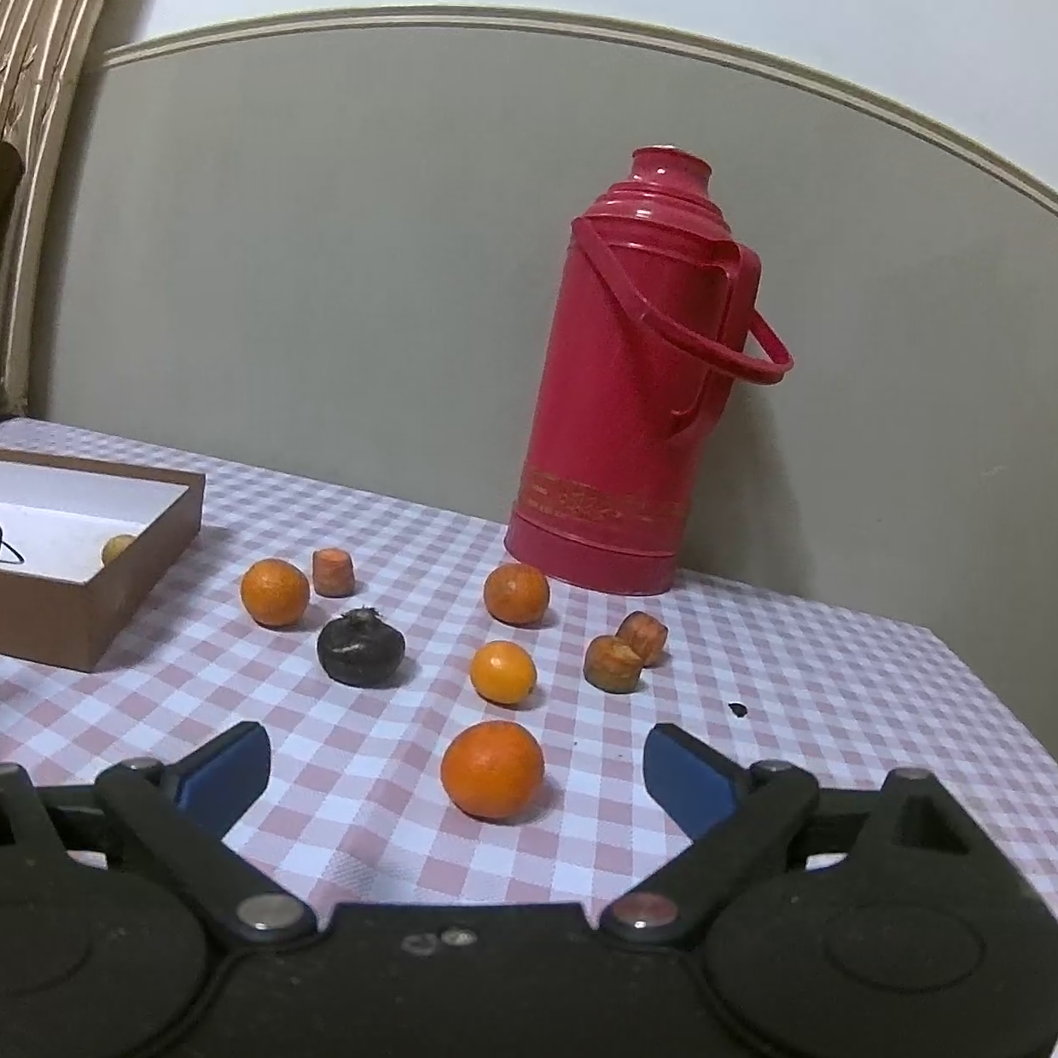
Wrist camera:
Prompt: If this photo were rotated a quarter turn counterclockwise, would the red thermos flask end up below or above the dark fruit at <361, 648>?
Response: above

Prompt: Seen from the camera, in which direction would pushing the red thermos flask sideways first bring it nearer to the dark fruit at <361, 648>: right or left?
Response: left

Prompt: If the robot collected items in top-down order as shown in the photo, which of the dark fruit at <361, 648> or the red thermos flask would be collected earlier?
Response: the red thermos flask

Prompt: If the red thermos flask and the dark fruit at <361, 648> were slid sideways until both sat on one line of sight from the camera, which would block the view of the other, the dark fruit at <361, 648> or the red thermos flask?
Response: the dark fruit

